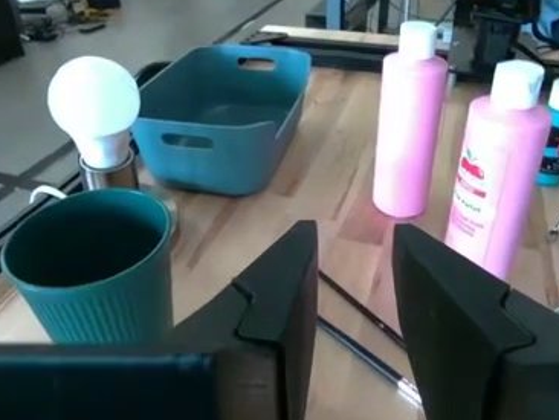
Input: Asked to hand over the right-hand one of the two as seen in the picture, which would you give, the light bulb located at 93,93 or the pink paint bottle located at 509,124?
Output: the pink paint bottle
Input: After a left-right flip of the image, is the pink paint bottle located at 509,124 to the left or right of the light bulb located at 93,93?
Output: left
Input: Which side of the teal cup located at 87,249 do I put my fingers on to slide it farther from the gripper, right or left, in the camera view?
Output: right
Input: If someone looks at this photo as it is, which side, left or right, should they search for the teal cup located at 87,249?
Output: left
